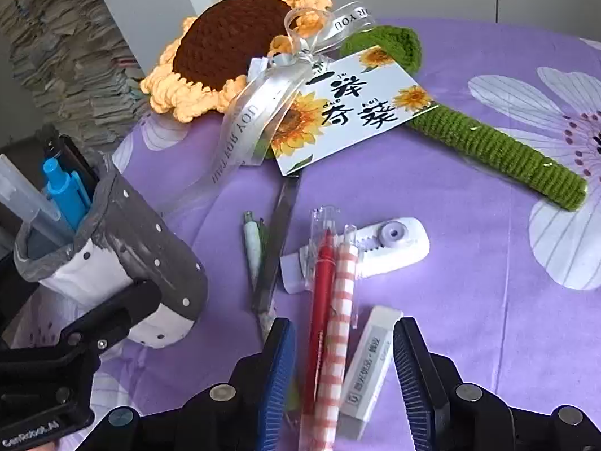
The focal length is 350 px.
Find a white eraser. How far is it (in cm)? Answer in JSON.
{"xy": [369, 373], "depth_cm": 14.9}
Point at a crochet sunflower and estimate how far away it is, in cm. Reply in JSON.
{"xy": [233, 49], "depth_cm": 26.1}
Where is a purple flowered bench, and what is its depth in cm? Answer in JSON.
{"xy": [543, 314], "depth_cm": 15.5}
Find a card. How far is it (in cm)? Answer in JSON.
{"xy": [351, 108], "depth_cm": 22.3}
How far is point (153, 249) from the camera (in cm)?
15.1
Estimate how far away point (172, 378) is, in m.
0.17
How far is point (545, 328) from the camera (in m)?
0.15
